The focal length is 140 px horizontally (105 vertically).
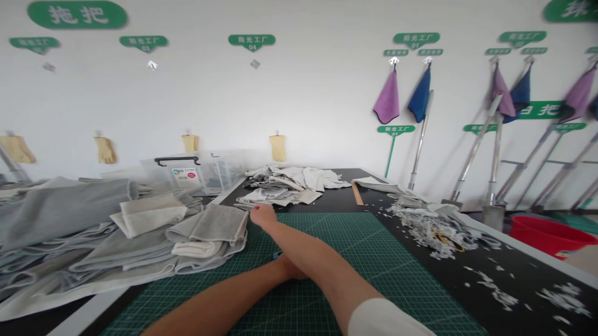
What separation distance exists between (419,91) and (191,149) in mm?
1985

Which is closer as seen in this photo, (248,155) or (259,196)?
(259,196)

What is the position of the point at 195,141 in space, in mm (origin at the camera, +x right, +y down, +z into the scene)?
(-893, -296, 1276)

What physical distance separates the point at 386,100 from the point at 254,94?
1.021m

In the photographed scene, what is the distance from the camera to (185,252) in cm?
36.2

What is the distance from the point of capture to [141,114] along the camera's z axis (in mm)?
1236

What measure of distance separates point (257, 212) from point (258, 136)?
96.2 centimetres

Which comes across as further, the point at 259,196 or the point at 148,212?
the point at 259,196

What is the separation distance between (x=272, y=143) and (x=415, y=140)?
4.211ft

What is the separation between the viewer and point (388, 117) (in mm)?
1166

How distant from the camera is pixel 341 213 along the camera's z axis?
582 mm

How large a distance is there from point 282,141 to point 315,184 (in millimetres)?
648

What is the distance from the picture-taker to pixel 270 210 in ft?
1.450

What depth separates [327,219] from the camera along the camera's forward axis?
1.756 ft

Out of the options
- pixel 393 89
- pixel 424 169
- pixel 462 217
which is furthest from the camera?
pixel 424 169

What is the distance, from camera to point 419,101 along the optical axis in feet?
3.656

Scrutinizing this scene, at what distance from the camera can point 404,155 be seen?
1364 mm

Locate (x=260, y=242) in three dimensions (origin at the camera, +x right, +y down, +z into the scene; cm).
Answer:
(-10.5, 29.9, 42.6)

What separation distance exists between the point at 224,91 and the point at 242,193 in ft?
3.305

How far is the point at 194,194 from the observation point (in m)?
0.844

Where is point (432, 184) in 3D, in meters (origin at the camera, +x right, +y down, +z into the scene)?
(1.405, 0.243, 1.473)

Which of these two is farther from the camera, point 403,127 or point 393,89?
point 403,127

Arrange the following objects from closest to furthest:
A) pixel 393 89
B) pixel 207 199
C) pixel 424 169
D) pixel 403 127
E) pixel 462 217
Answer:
pixel 462 217 → pixel 207 199 → pixel 393 89 → pixel 403 127 → pixel 424 169
